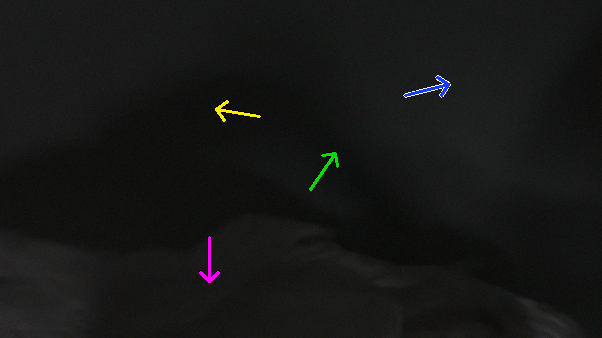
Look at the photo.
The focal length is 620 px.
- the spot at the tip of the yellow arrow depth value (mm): 111
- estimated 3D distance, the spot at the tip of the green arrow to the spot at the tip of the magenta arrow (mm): 33
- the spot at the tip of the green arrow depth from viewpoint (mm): 113
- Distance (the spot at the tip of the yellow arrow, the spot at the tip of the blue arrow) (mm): 42
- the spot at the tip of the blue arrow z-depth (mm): 111
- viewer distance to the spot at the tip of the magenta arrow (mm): 115
